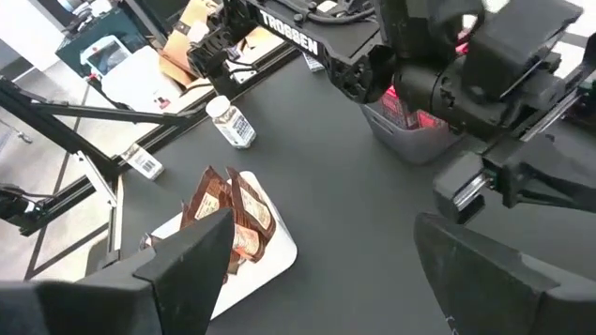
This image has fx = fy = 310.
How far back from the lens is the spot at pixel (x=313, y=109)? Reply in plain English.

The estimated depth of the spot at pixel (x=313, y=109) from the camera is 61.1 cm.

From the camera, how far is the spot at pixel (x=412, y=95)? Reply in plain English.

The spot at pixel (x=412, y=95) sits 26.8 cm from the camera.

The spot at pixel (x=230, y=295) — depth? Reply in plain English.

The range from the camera to the spot at pixel (x=230, y=295) is 39.9 cm.

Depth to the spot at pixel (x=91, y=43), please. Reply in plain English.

The spot at pixel (x=91, y=43) is at a depth of 242.2 cm.

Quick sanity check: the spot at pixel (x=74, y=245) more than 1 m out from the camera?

yep

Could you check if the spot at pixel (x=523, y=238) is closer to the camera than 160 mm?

nope

